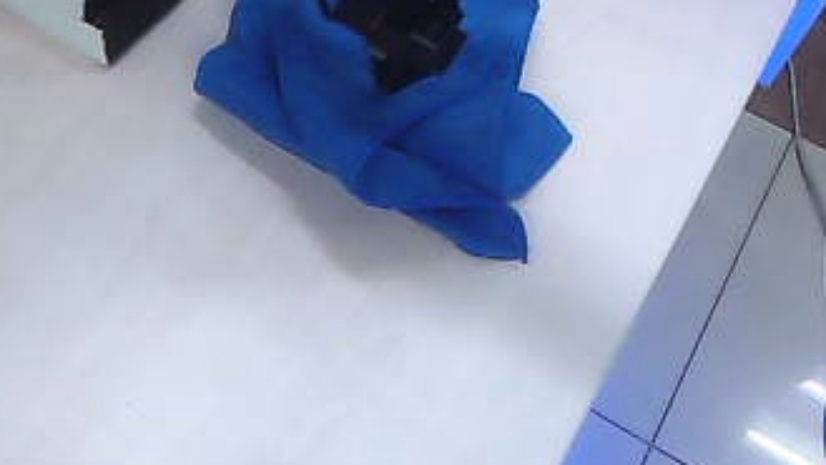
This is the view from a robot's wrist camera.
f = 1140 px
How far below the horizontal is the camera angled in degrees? 54
